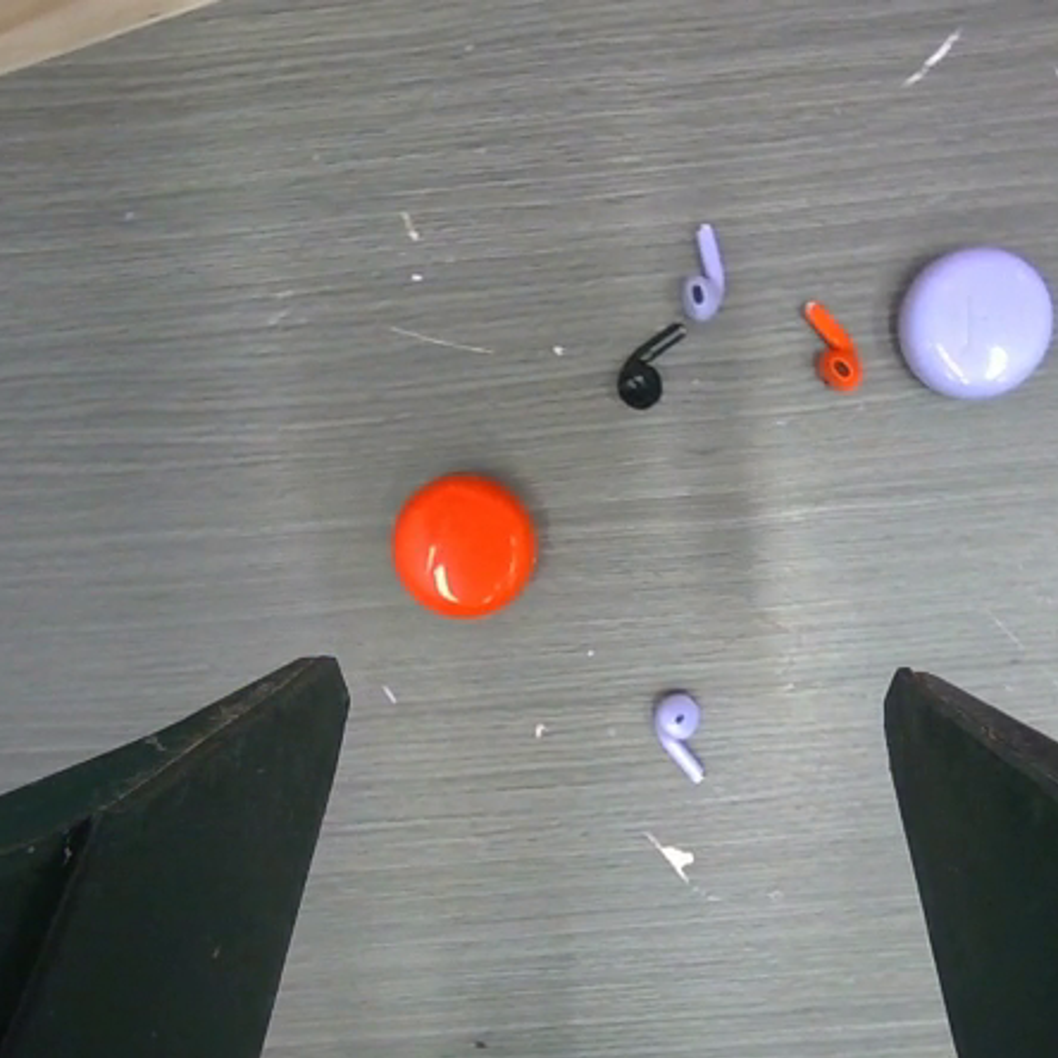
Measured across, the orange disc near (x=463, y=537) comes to 4.8 centimeters.
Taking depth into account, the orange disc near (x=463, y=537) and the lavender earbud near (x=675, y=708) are 9.4 centimeters apart.
